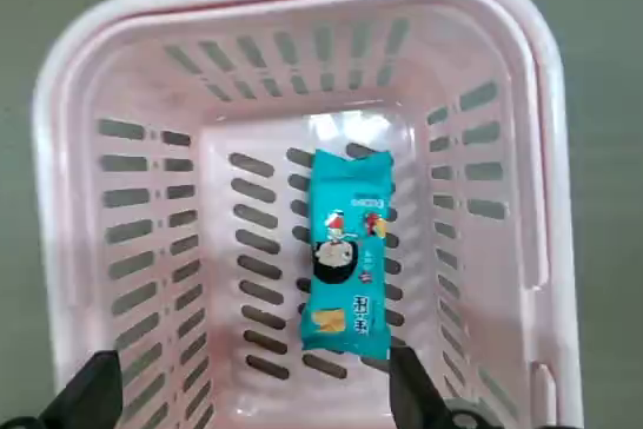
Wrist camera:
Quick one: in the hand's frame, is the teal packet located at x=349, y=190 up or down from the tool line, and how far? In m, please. Up 0.040 m
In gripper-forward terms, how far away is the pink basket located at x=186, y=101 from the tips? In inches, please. About 5.2 in
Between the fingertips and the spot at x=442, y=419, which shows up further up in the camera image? The fingertips
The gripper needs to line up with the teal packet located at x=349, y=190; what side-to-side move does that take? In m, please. Right 0.049 m
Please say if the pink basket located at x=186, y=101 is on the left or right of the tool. Left
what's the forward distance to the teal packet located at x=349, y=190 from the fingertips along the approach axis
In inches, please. About 5.3 in
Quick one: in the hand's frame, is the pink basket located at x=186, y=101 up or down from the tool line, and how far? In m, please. Up 0.094 m
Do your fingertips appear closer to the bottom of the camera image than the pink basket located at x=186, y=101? Yes
